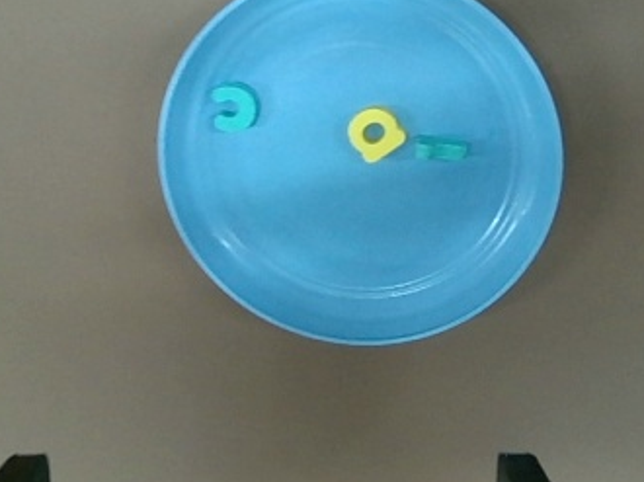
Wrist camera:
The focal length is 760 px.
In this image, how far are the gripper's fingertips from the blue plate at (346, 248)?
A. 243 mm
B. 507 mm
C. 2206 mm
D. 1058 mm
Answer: A
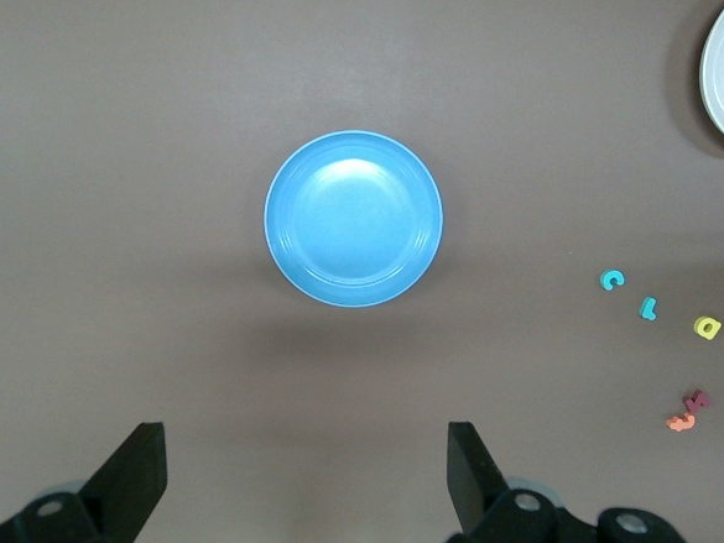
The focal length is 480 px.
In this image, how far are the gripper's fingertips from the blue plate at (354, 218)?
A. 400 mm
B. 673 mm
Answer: A
